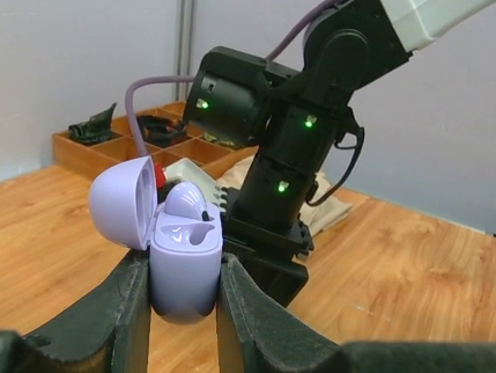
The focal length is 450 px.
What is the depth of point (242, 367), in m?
0.069
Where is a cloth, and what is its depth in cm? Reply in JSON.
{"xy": [321, 217], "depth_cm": 62.5}
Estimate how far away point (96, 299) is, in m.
0.099
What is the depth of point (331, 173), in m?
0.863
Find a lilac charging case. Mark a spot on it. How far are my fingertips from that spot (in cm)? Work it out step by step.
Where the fingertips would meet: pixel (184, 259), depth ≈ 14.9 cm
Lilac charging case: pixel (185, 254), depth ≈ 11.7 cm
Ahead = object depth − fingertip depth = 11.7 − 14.9 = -3.2 cm
Right of the fingertips ≈ 0.1 cm
Down from the fingertips ≈ -0.5 cm
Total distance = √(ahead² + right² + down²) = √((-3.2)² + 0.1² + (-0.5)²) = 3.2 cm
